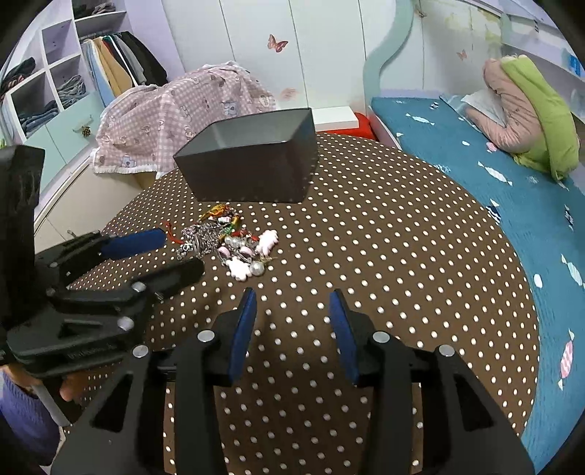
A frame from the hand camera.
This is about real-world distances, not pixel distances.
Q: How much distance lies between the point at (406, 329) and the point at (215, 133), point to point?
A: 10.7 inches.
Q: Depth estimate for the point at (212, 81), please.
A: 32.0 inches.
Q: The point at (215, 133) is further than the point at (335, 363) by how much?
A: 4.6 inches.
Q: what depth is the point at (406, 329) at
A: 4.9 inches.
